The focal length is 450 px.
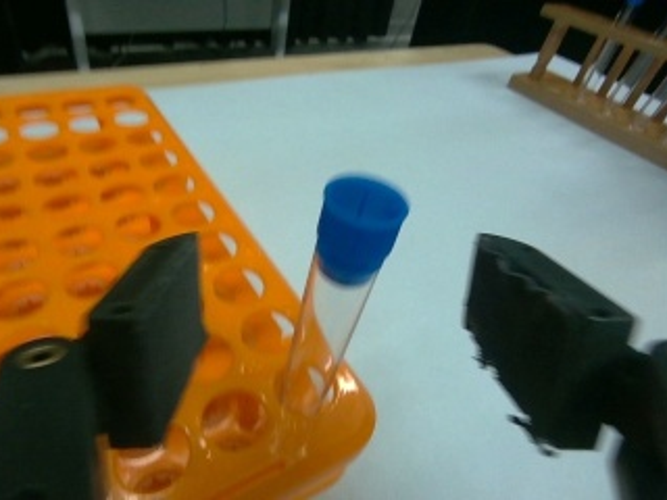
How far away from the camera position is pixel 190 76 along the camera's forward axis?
45.0 centimetres

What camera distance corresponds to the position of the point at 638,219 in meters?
0.35

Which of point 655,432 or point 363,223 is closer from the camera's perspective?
point 655,432

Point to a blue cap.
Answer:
(359,226)

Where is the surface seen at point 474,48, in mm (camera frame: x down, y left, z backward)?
(-300, -207, -693)

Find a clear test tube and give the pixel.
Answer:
[326, 321]

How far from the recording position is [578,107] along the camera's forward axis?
472 mm

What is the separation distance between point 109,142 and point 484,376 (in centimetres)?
21.2

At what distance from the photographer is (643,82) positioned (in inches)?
18.59

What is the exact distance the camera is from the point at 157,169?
0.20 meters

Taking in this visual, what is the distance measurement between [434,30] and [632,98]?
3.705 ft

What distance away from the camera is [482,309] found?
3.74 inches

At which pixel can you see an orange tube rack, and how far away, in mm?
(9, 240), 155 mm

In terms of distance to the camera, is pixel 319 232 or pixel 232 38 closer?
pixel 319 232

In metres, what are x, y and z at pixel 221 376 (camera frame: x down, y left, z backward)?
(0.038, 0.033, -0.132)

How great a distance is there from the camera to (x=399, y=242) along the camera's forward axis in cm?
27.6

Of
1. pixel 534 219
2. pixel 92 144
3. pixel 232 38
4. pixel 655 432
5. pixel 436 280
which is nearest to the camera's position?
pixel 655 432

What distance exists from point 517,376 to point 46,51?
2192 millimetres

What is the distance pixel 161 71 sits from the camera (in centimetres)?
45.0

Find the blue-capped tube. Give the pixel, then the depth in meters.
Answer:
(342, 290), 0.096 meters

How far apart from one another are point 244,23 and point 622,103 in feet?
5.25
